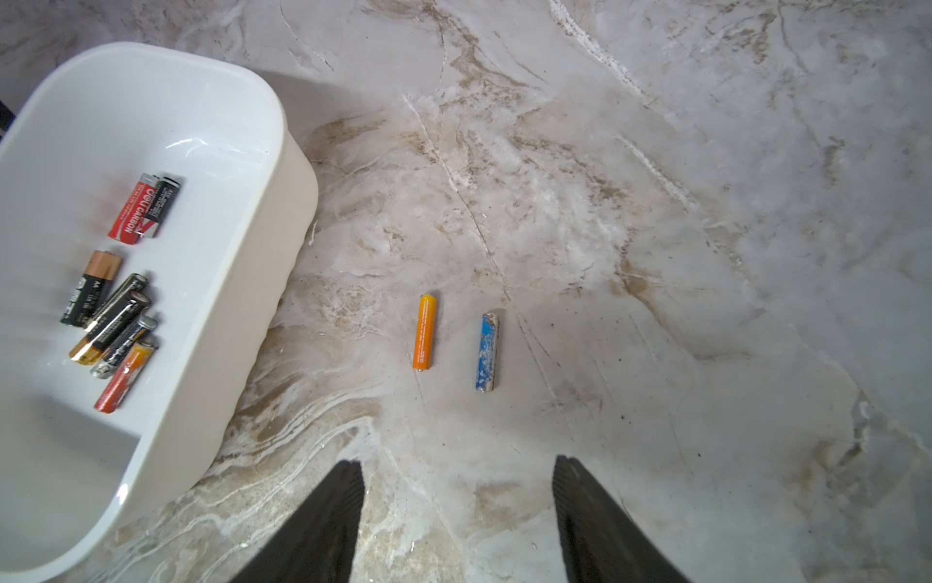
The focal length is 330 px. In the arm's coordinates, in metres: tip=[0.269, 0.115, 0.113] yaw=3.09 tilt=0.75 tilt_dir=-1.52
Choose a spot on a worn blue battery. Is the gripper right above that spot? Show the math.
Worn blue battery: pixel (490, 320)
Where the gripper would land: (477, 433)
Offset right in the picture ≈ 0.009 m
Offset up in the picture ≈ 0.061 m
Picture right, in the arm's axes = (cos(yaw), sin(yaw)) = (cos(3.09), sin(3.09)) = (-0.999, 0.052)
Picture up, in the arm's axes = (-sin(yaw), cos(yaw)) = (-0.052, -0.999)
Move = offset right × picture right + offset up × picture up = 0.009 × (-0.999, 0.052) + 0.061 × (-0.052, -0.999) = (-0.012, -0.060) m
New position = tip + move = (0.269, 0.115) + (-0.012, -0.060) = (0.257, 0.055) m
Length of the move = √((-0.012)² + (-0.060)²) = 0.061 m
Lined up (within 0.02 m)? 0.061 ≥ 0.02, so no
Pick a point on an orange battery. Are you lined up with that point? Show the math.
Orange battery: pixel (428, 302)
Where the gripper would land: (477, 433)
Offset right in the picture ≈ -0.029 m
Offset up in the picture ≈ 0.072 m
Picture right, in the arm's axes = (cos(yaw), sin(yaw)) = (cos(3.09), sin(3.09)) = (-0.999, 0.052)
Picture up, in the arm's axes = (-sin(yaw), cos(yaw)) = (-0.052, -0.999)
Move = offset right × picture right + offset up × picture up = -0.029 × (-0.999, 0.052) + 0.072 × (-0.052, -0.999) = (0.025, -0.073) m
New position = tip + move = (0.269, 0.115) + (0.025, -0.073) = (0.294, 0.042) m
Length of the move = √(0.025² + (-0.073)²) = 0.077 m
Lined up (within 0.02 m)? 0.077 ≥ 0.02, so no
